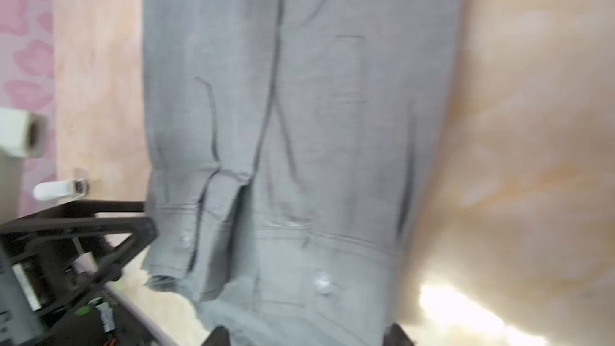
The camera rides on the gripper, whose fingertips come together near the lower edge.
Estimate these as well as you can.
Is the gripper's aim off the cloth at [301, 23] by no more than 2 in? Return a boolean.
False

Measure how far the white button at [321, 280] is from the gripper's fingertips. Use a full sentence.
Measured from the fingertips, the white button at [321, 280] is 2.6 in away.

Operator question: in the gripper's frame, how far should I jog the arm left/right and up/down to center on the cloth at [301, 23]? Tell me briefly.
Move the gripper 0.1 in right and 3.5 in up.

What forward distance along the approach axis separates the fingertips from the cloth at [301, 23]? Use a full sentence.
The forward offset of the cloth at [301, 23] from the gripper's fingertips along the approach axis is 5.2 in.

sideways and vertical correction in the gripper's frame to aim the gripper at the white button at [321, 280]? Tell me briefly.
Move the gripper 0.5 in right and 1.2 in down.

